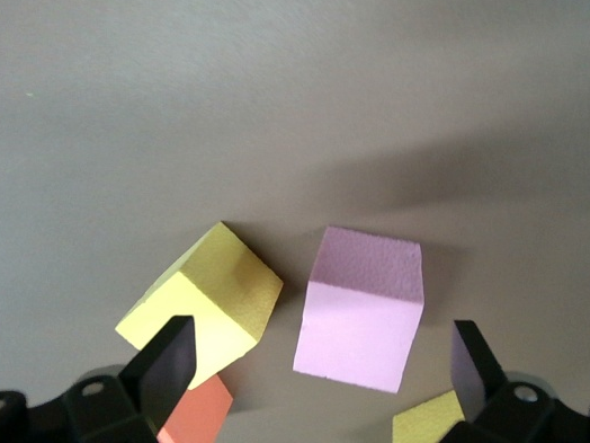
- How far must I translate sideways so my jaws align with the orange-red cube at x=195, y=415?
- left by 9.6 centimetres
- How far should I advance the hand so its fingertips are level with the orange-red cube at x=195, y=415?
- approx. 12.2 centimetres
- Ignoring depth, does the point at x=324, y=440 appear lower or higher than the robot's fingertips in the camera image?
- lower
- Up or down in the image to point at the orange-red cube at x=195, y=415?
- down
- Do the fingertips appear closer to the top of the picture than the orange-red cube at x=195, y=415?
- yes
